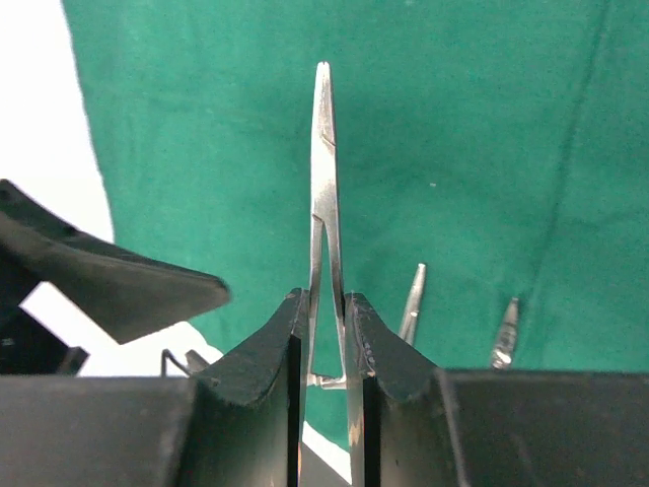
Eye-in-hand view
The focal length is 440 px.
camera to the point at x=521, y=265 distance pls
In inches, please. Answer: 8.6 inches.
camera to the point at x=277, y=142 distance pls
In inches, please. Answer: 12.7 inches.
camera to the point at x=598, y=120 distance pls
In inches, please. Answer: 6.8 inches.
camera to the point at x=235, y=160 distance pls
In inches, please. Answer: 14.6 inches.
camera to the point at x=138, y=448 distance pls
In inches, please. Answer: 1.2 inches.
